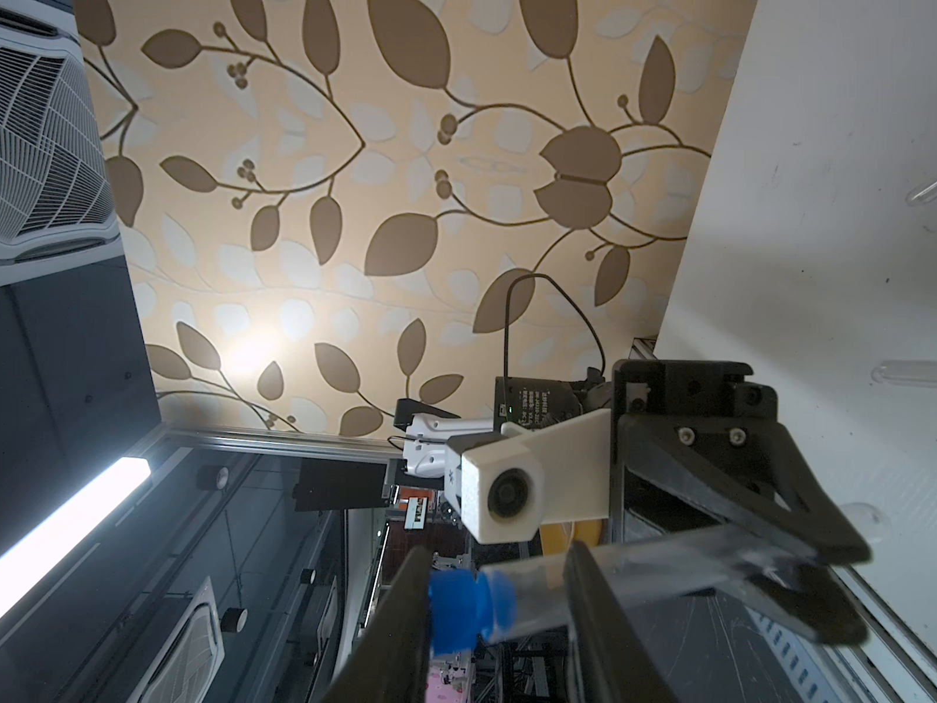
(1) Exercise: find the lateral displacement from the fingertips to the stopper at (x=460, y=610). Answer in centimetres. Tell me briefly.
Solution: Just about 0.7 centimeters to the left.
